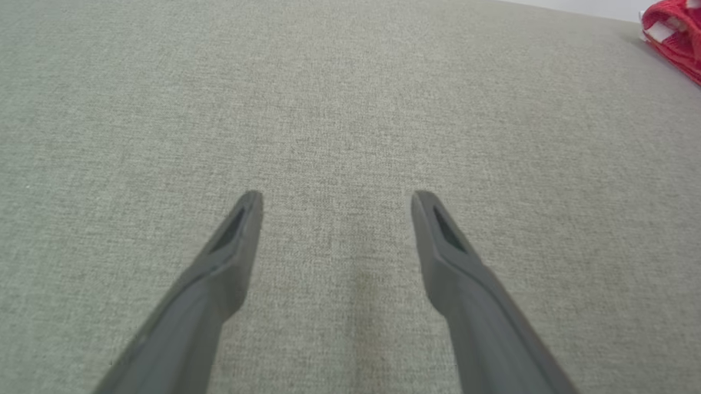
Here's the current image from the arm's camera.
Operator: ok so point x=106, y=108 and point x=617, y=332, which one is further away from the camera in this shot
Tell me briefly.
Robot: Looks like point x=106, y=108.
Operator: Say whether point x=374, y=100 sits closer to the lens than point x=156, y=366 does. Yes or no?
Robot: no
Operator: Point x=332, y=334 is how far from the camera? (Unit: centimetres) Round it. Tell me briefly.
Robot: Around 13 cm.
